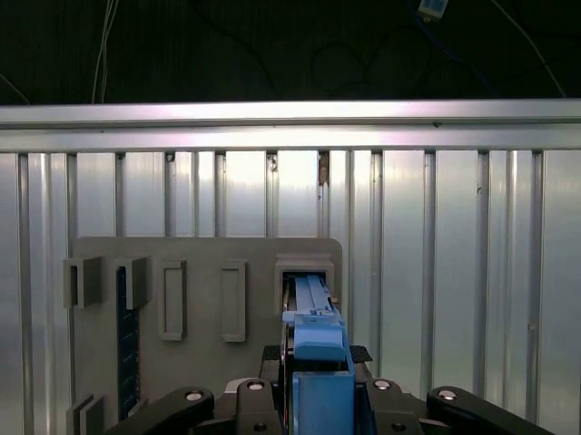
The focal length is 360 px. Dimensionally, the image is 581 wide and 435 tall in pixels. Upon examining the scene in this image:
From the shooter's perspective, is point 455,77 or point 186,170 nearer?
point 186,170

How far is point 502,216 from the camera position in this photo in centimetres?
27.1

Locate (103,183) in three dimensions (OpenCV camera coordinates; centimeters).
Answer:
(-14.7, -3.1, 28.3)

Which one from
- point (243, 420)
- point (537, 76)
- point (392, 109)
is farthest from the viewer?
point (537, 76)

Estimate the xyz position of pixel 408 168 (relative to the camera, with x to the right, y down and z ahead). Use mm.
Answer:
(91, -42, 273)

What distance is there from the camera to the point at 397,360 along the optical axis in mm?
276

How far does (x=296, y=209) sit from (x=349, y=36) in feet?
3.234

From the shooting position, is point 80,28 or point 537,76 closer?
point 537,76

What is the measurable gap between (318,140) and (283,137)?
0.087 ft

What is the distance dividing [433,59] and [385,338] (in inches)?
41.12

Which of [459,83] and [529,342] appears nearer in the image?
[529,342]

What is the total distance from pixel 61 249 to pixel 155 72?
988 millimetres

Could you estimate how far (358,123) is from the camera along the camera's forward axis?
10.82 inches

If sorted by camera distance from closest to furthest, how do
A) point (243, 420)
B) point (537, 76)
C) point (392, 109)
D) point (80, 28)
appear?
point (243, 420) → point (392, 109) → point (537, 76) → point (80, 28)

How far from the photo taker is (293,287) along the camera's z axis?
22.6cm

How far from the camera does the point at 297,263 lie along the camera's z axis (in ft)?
0.780

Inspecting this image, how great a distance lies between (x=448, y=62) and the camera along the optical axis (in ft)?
3.499

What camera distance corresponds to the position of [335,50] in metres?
1.078

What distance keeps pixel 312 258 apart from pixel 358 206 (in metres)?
0.058

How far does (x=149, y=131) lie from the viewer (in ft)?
0.922

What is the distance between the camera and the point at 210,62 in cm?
110.1

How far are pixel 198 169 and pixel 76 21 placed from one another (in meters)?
1.201

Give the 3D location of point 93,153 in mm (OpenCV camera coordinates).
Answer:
(-155, -55, 284)
